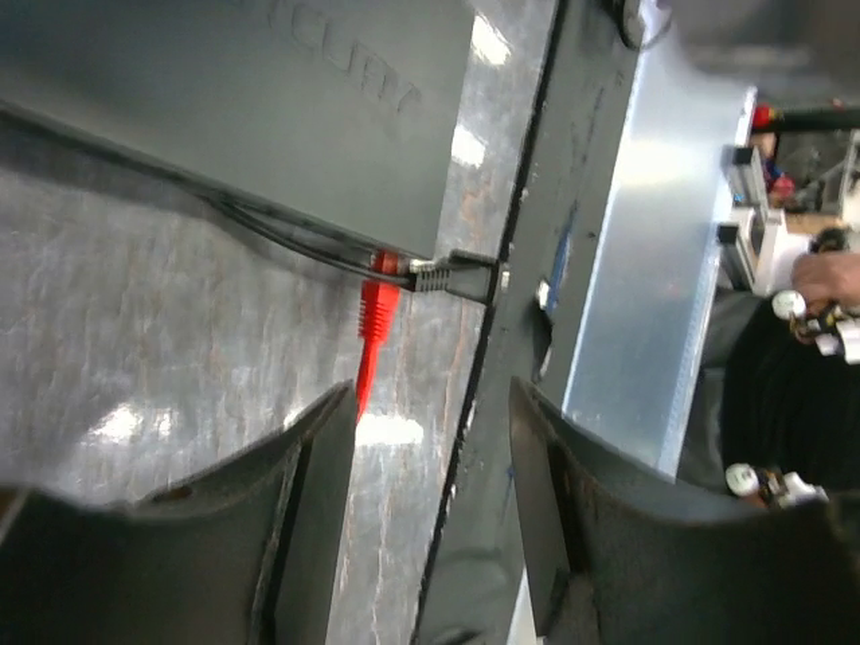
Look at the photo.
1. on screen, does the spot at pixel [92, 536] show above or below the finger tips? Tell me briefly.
In the shot, the spot at pixel [92, 536] is below the finger tips.
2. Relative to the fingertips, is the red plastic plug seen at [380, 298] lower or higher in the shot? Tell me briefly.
In the shot, the red plastic plug seen at [380, 298] appears higher than the fingertips.
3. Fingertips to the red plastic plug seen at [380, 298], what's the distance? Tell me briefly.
That's about 5.6cm.
